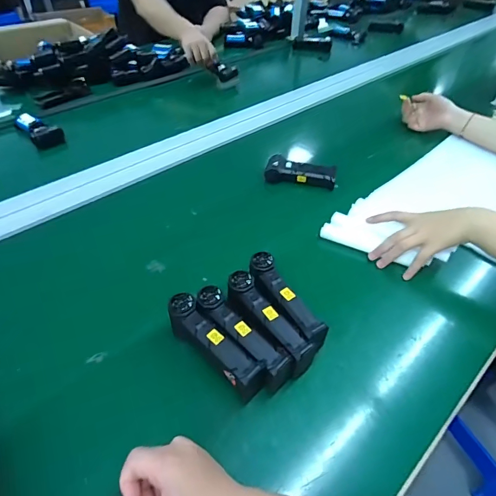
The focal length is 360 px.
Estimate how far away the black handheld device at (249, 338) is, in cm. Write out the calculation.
Edges: (203, 287), (285, 381)
Real span ≈ 16.8 cm
Span in the image = √((285 - 203)² + (381 - 287)²) = 125 px
Distance = focal length × real span / span in the image = 360 × 16.8 / 125 = 48.4 cm
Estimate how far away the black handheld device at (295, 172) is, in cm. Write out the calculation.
Edges: (264, 168), (335, 176)
Real span ≈ 15.9 cm
Span in the image = √((335 - 264)² + (176 - 168)²) = 71 px
Distance = focal length × real span / span in the image = 360 × 15.9 / 71 = 80.6 cm
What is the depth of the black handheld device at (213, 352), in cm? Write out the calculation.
Edges: (169, 300), (258, 392)
Real span ≈ 16.7 cm
Span in the image = √((258 - 169)² + (392 - 300)²) = 128 px
Distance = focal length × real span / span in the image = 360 × 16.7 / 128 = 47.0 cm
